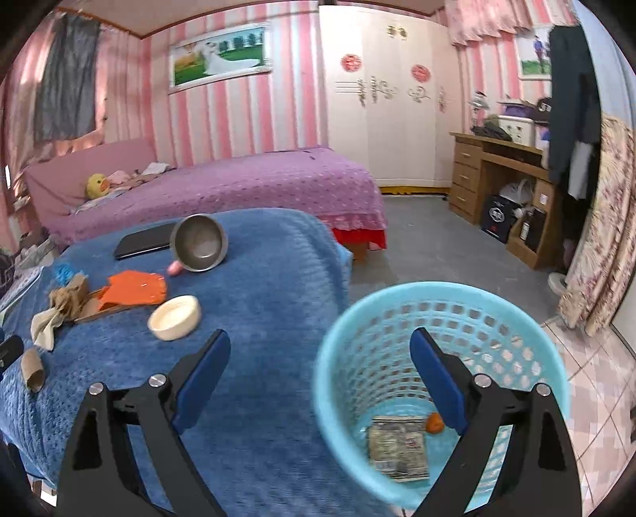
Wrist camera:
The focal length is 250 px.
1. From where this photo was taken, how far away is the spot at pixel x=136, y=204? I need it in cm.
That's 99.1 cm.
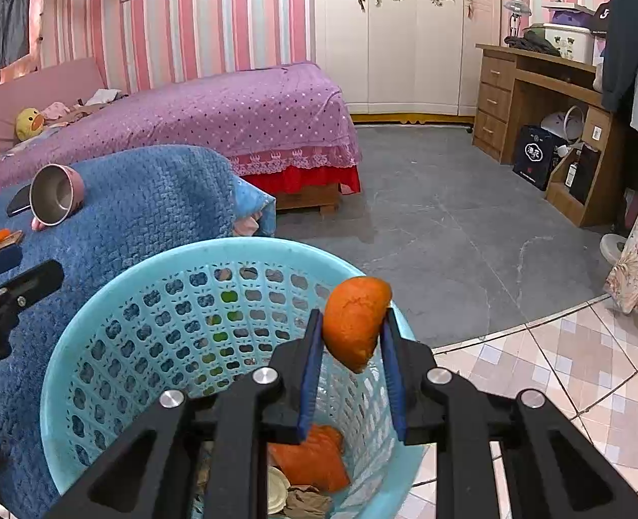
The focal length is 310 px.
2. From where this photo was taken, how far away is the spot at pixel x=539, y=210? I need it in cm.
That's 118.5 cm.
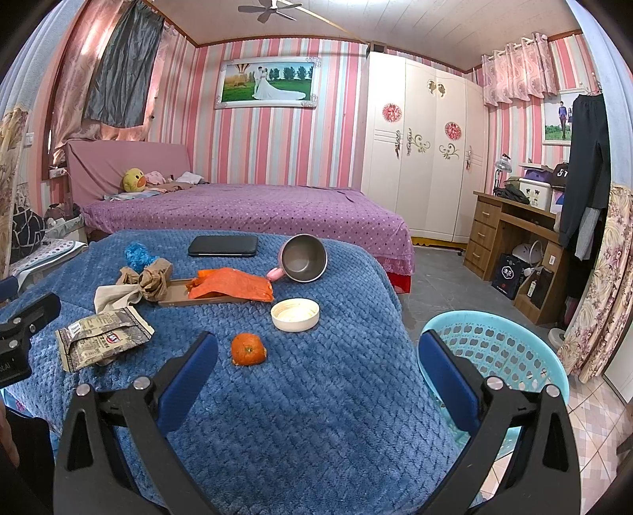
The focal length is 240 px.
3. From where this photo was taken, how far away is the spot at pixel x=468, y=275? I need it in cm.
That's 188.6 cm.
